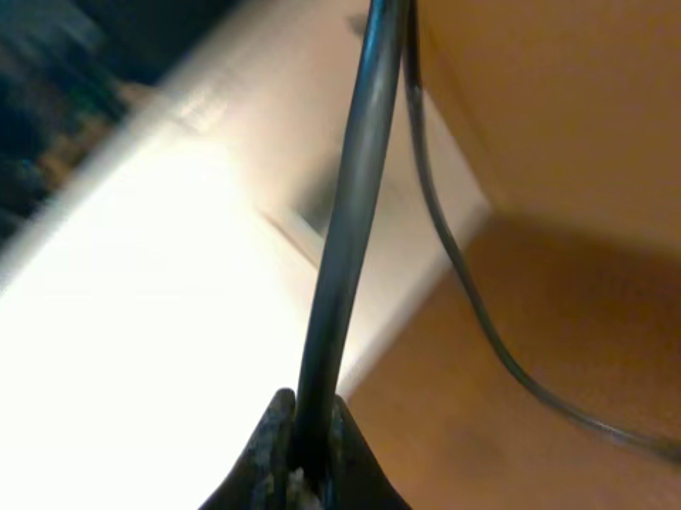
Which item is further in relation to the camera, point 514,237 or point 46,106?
point 46,106

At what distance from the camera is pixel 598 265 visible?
0.539 m

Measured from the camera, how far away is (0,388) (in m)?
0.370

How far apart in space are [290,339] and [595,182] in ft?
1.217

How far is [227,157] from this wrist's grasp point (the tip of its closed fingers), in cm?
37.1

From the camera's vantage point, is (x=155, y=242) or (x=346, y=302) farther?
(x=155, y=242)

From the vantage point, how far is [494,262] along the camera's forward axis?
0.616 m

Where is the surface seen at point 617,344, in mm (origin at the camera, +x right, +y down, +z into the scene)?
(278, 90, 476)

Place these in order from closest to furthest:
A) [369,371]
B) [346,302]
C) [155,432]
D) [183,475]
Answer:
[346,302] < [155,432] < [183,475] < [369,371]

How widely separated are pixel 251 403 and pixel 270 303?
4.87 inches

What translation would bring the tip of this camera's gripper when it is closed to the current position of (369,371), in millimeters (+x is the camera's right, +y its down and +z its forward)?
(43, 120, 516)

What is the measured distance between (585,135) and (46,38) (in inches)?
54.85

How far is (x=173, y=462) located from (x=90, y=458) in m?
0.089

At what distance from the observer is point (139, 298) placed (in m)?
0.418

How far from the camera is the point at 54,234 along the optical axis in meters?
0.377

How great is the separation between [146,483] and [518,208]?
56.2 centimetres

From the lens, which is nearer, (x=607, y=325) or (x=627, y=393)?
(x=627, y=393)

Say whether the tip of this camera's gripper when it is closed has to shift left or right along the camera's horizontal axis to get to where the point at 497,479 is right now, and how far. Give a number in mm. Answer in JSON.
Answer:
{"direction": "right", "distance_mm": 158}

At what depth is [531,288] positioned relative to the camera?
564 mm

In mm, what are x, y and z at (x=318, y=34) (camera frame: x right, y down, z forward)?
(-22, -216, 448)

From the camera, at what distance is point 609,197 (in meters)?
0.499

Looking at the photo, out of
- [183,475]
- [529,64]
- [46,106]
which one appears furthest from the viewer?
[46,106]

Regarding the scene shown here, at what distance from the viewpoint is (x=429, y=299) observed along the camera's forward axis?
0.634 metres

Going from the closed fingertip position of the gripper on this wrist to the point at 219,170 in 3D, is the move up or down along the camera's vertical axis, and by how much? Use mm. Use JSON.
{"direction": "up", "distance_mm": 114}

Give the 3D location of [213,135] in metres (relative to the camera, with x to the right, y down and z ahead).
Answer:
(-0.117, -0.110, 0.417)

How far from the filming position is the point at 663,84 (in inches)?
14.04

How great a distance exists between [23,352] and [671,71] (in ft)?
1.811
